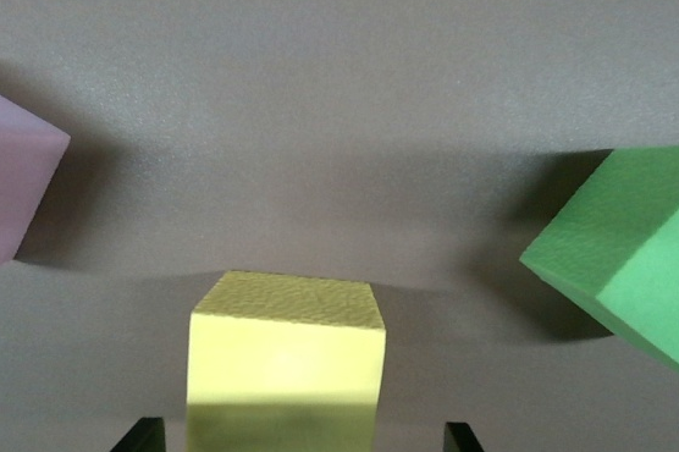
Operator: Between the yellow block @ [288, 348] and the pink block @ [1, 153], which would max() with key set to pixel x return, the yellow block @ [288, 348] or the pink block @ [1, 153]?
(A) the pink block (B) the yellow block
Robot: B
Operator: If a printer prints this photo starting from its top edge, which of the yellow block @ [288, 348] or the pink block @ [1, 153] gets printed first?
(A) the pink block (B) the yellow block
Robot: A
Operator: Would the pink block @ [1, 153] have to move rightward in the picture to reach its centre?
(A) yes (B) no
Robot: A
